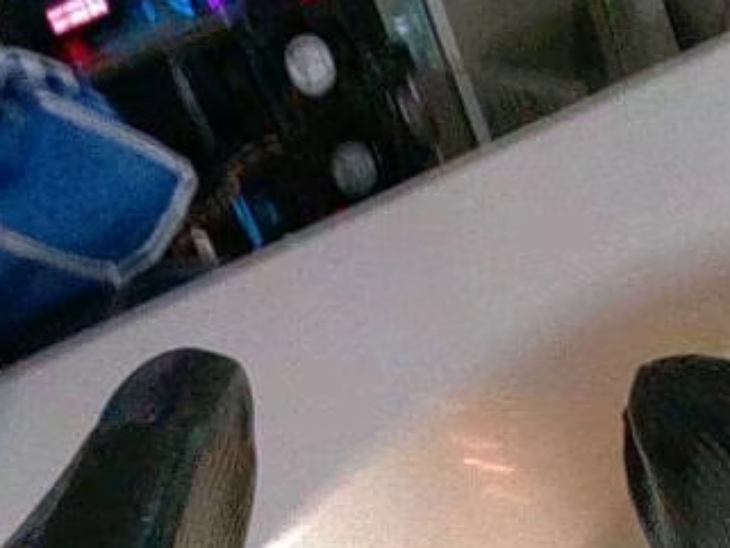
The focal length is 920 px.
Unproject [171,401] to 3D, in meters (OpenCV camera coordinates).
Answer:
(-0.017, 0.012, 0.082)

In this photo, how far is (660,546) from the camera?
0.308 feet

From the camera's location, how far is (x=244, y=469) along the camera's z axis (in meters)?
0.10

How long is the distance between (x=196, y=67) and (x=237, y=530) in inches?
33.24

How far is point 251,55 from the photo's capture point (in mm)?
903

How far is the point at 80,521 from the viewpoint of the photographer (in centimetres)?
6.6

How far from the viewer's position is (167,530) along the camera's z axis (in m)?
0.07

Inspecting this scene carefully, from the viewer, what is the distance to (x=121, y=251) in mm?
695

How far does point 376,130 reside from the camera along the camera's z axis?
924 millimetres

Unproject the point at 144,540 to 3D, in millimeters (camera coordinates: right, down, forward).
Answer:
(-16, 19, 64)

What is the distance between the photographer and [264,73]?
0.90 meters

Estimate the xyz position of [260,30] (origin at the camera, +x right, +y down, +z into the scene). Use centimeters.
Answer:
(-10.2, -23.5, 90.9)

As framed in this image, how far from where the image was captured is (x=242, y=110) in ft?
2.95
